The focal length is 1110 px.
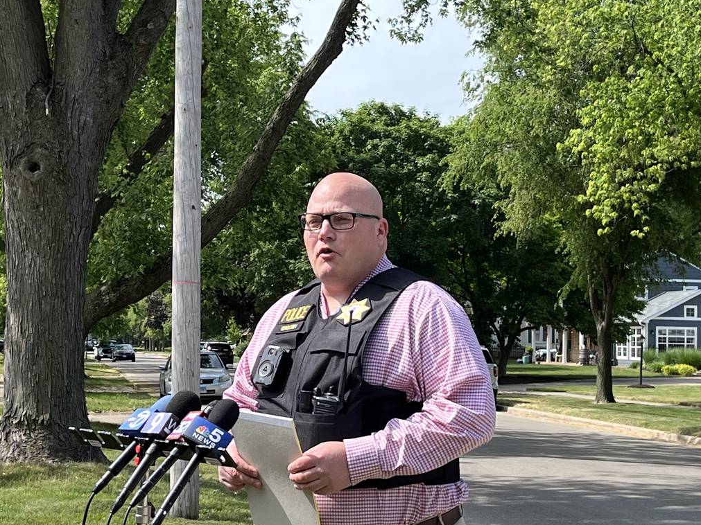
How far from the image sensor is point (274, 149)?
15544mm

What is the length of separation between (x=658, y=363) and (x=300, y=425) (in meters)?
66.3

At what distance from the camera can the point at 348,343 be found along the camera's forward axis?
3.21 m

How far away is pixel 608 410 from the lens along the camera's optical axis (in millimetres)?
29305

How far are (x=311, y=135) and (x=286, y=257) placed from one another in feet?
61.9

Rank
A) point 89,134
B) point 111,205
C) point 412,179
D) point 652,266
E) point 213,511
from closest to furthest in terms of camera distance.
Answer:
point 213,511, point 89,134, point 111,205, point 652,266, point 412,179

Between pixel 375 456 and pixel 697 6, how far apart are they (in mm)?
18301

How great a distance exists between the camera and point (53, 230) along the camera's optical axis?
1251cm

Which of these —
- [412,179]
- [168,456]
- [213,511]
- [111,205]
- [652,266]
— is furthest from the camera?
[412,179]

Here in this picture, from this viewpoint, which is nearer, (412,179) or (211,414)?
(211,414)

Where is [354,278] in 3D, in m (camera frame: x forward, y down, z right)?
(3.45, 0.05, 0.01)

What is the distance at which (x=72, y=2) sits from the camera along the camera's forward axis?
42.1ft

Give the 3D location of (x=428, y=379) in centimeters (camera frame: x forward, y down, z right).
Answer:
(315, 34, 22)

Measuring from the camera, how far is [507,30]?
59.3 feet

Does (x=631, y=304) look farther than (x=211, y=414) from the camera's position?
Yes

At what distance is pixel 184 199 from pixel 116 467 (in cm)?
739

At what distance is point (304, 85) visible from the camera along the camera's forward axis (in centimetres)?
1521

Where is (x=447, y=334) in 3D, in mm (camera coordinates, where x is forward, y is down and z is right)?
(3157, 205, 278)

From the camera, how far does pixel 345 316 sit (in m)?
3.29

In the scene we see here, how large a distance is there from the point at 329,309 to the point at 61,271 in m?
9.61

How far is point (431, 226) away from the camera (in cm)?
4472

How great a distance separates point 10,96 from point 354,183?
1009 centimetres

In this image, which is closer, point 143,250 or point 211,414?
point 211,414
